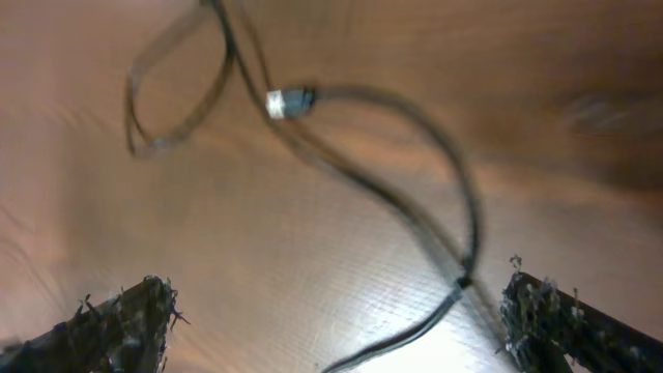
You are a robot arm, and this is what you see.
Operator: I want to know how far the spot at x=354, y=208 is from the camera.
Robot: Somewhere near 208 millimetres.
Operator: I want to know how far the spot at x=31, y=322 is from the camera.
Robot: Somewhere near 535 millimetres.
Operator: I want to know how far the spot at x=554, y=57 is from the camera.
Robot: Somewhere near 151 millimetres.
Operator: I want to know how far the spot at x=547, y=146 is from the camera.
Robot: Somewhere near 152 millimetres.
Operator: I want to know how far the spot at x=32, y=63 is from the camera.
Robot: Somewhere near 573 millimetres.
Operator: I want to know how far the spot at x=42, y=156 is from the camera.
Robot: Somewhere near 529 millimetres.
